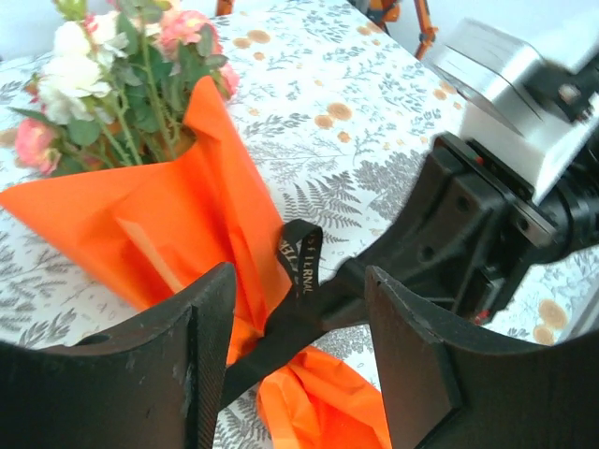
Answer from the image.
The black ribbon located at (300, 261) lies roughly 6.0in from the fingertips.
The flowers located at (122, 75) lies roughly 13.9in from the fingertips.
